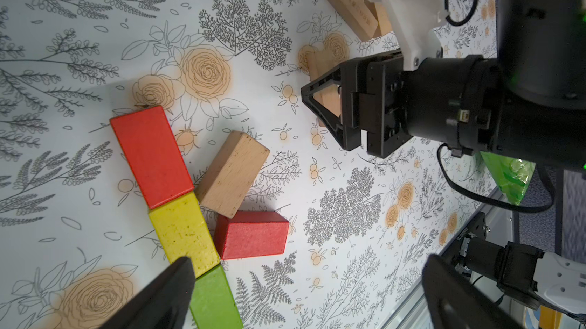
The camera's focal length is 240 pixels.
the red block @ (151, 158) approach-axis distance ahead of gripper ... 0.068 m
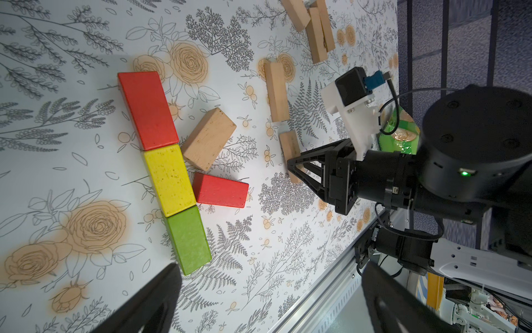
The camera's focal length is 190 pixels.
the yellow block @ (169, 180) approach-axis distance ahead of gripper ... 0.085 m
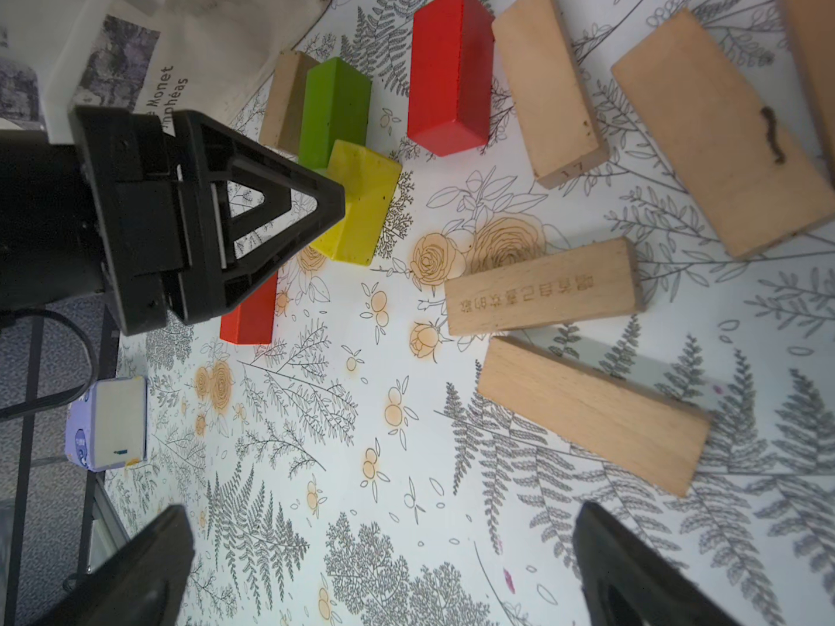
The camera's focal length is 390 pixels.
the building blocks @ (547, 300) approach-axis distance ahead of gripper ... 0.074 m
